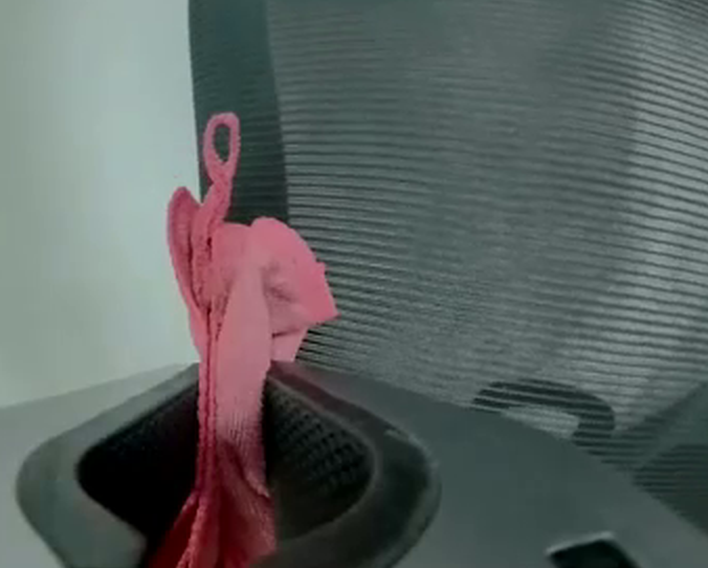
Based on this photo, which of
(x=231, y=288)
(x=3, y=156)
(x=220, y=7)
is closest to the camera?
(x=231, y=288)

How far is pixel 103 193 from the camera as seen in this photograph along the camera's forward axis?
19.8 cm

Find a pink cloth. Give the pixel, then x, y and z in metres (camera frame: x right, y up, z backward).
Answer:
(235, 304), at (-0.035, -0.007, -0.092)

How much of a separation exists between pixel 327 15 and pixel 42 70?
230mm

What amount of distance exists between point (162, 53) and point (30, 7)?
0.132 m

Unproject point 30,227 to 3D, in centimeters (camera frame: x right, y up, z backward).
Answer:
(-30.0, 3.8, -19.3)

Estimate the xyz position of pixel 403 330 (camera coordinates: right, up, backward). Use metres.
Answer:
(0.025, -0.023, -0.171)

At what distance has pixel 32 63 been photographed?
120 millimetres

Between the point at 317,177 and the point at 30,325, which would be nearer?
the point at 317,177

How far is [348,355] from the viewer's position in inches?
6.97

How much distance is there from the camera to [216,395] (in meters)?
0.092

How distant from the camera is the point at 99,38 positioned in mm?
130

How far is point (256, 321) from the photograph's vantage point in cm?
9.4

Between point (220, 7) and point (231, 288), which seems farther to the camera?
point (220, 7)

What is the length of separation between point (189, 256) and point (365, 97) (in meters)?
0.120

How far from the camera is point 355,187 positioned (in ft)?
0.527

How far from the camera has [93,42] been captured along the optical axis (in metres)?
0.130

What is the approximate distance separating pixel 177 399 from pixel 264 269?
4.6 centimetres
